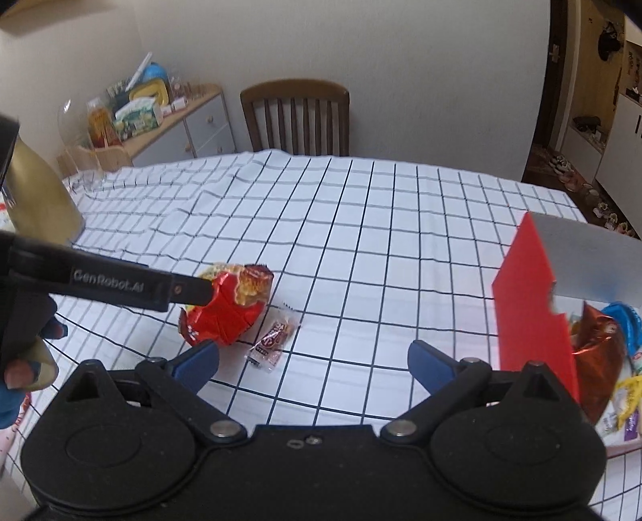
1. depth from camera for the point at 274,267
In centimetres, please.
about 33.7 centimetres
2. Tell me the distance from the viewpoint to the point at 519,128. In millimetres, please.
about 858 millimetres
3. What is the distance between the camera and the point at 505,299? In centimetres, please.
about 24.5 centimetres
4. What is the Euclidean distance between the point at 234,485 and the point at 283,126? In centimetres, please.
about 119.2 centimetres
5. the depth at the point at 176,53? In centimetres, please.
about 85.9 centimetres
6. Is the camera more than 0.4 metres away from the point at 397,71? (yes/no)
yes
